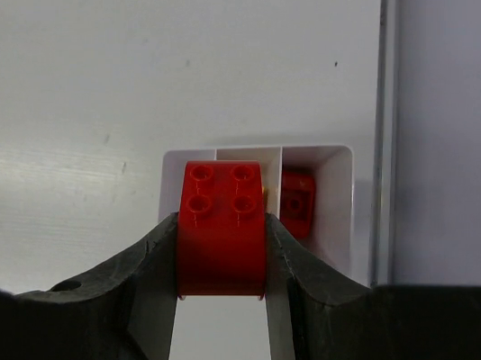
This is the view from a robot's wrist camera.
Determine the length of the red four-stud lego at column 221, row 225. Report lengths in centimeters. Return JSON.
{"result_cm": 5.4}
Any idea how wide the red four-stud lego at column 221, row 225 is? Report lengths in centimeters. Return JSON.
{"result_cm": 3.1}
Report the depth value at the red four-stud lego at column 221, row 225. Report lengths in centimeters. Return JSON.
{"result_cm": 12.9}
